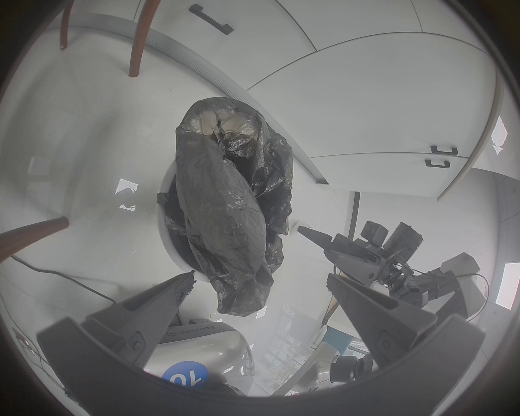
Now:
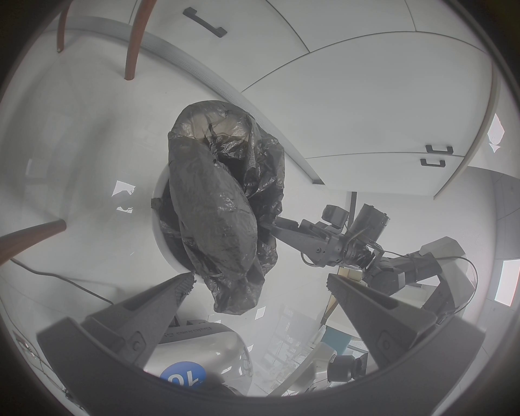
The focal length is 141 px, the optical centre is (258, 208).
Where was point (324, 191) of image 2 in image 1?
[327, 190]
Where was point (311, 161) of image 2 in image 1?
[315, 161]
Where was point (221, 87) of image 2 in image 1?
[226, 85]
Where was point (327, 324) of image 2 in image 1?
[328, 324]
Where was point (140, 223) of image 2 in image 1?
[143, 221]
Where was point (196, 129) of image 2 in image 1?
[204, 125]
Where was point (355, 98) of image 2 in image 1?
[361, 98]
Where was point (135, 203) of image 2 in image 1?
[138, 201]
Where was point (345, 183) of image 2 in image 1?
[349, 183]
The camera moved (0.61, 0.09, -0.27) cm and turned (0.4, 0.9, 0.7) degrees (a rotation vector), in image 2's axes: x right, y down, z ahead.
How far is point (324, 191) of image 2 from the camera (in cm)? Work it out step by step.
Match in image 1: (327, 190)
Lens distortion: small
Without the rotation = (327, 190) rotated by (-0.4, -0.9, -0.7) degrees = (324, 190)
Shift in y = 190 - 191 = -1 px, too small to triangulate
Estimated depth ≈ 112.0 cm
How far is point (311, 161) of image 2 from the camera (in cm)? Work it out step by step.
Match in image 1: (315, 161)
Lens distortion: small
Without the rotation = (315, 161) rotated by (-0.4, -0.9, -0.7) degrees = (312, 162)
Shift in x = 312 - 311 = 1 px, too small to triangulate
Estimated depth ≈ 61.2 cm
